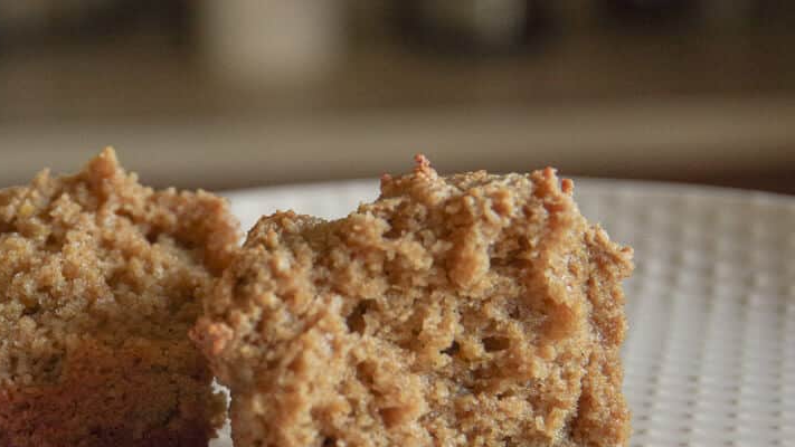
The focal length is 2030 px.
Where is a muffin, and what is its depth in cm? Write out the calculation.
Pixel: (424, 354)
Edges: (228, 386), (623, 321)
Span in the image = √((623 - 228)² + (386 - 321)²) = 400 px
True span ≈ 5.6 cm
Distance = focal length · true span / span in the image = 2030 · 5.6 / 400 = 28.4 cm
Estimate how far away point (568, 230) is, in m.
0.29
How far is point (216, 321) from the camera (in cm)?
27.2
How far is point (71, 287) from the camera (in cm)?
29.8
